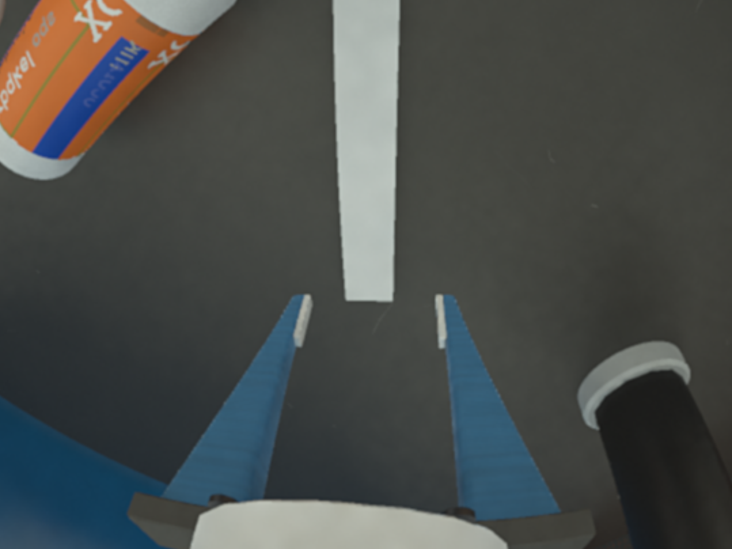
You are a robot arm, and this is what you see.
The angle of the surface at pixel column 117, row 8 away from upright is 75°.
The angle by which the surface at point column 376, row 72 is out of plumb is 90°.
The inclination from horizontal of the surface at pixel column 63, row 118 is 36°.
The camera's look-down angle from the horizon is 51°.
